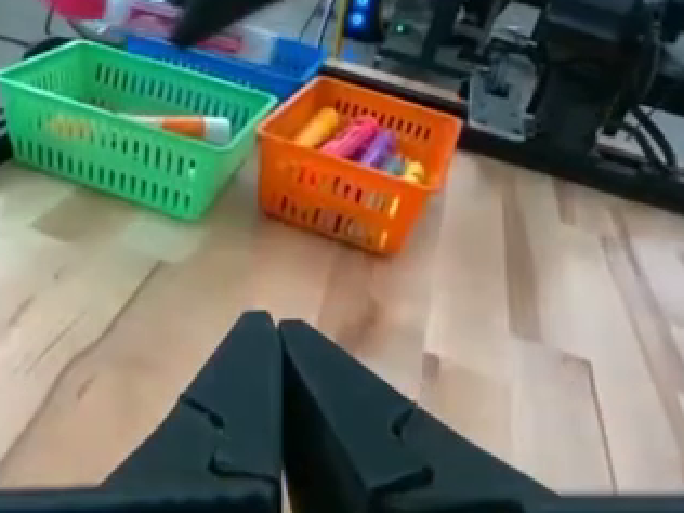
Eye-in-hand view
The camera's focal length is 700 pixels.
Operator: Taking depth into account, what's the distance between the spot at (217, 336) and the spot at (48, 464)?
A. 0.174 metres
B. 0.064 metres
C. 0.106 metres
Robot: C.
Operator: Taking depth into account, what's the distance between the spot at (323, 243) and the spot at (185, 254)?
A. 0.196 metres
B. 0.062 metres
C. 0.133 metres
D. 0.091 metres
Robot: D.
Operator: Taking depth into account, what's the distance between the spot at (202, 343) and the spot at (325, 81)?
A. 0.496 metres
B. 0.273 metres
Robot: B.
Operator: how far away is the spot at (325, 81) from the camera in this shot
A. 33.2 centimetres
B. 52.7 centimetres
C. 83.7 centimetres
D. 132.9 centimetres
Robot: B.
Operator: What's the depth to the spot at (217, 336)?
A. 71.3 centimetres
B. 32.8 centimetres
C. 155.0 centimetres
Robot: B.
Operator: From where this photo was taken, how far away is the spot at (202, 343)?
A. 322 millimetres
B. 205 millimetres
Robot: A.
